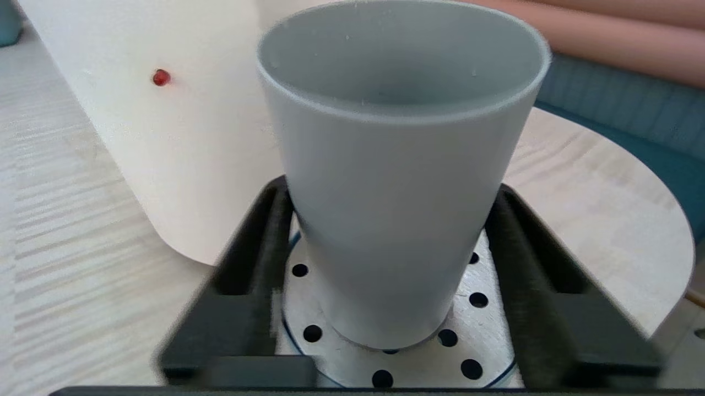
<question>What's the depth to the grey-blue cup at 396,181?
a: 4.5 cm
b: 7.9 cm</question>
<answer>b</answer>
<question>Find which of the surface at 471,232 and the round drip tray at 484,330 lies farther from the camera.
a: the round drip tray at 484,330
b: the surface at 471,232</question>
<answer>a</answer>
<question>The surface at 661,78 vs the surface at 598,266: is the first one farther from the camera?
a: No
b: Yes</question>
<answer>b</answer>
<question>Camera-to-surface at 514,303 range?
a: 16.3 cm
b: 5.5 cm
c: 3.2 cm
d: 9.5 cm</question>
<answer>d</answer>
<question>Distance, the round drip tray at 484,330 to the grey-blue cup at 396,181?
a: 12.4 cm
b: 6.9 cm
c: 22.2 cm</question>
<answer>a</answer>
